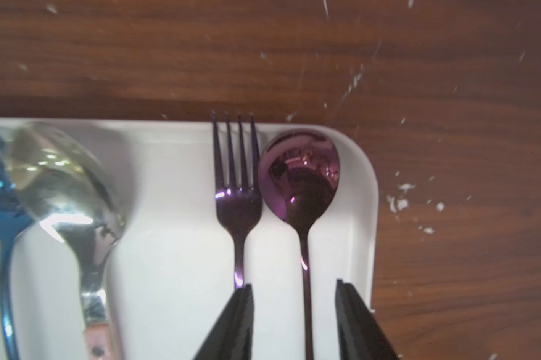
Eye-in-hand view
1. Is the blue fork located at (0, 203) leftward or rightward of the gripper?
left
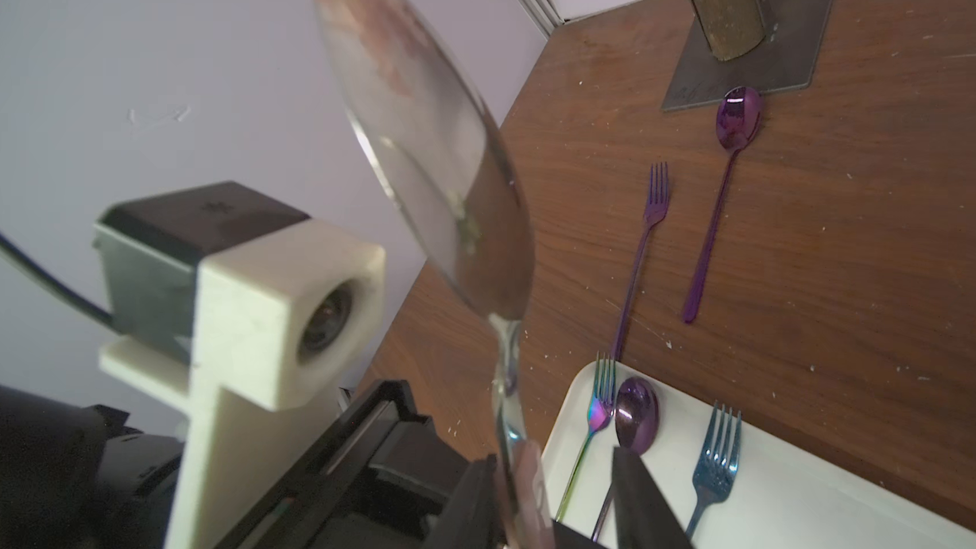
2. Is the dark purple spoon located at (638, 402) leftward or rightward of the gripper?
right
